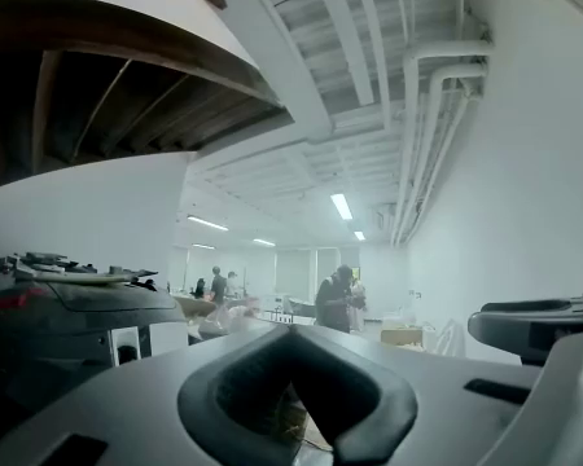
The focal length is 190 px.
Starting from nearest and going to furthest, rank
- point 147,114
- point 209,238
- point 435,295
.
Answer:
point 147,114 < point 435,295 < point 209,238

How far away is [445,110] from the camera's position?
50.61 inches

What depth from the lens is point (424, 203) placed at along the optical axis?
272.7 centimetres

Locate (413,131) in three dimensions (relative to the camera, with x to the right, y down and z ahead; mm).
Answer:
(1005, -830, 1348)

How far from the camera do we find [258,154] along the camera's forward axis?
6.601 feet

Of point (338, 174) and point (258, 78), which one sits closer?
point (258, 78)

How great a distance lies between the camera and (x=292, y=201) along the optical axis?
3873 millimetres

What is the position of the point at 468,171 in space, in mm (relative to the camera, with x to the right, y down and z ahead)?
(1656, -568, 1426)

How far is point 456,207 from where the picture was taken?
5.913ft

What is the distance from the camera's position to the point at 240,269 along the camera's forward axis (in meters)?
5.77

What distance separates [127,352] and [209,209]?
168.92 inches

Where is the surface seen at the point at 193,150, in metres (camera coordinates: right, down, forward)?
(-1.164, -0.981, 2.084)

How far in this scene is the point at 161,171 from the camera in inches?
71.12

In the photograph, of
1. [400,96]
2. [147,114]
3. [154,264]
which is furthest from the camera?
[154,264]

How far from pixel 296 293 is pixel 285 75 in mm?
5507

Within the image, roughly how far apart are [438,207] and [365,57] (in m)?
2.29

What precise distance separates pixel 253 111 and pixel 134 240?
5.289 feet

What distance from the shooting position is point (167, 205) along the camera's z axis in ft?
6.34

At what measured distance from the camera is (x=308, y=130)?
163.6 cm

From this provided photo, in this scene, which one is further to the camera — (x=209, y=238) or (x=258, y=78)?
(x=209, y=238)

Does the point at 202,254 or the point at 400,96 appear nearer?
the point at 400,96

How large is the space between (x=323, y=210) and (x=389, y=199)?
4.620 ft

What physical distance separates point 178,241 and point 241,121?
4243mm
